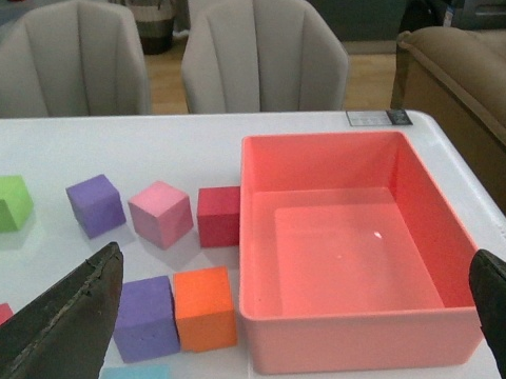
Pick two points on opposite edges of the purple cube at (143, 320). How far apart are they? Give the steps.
Actual size ≈ 8.2 cm
Edges: (137, 281), (150, 358)
Size in pixels = √((150 − 137)² + (358 − 281)²) = 78 px
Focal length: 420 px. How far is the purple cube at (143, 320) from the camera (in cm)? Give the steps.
Distance from the camera = focal length × actual size ÷ size in pixels = 420 × 8.2 ÷ 78 = 44.2 cm
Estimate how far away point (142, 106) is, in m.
1.145
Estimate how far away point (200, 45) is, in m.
1.018
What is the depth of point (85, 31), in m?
1.123
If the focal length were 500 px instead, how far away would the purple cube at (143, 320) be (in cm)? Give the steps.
Distance from the camera = focal length × actual size ÷ size in pixels = 500 × 8.2 ÷ 78 = 52.6 cm
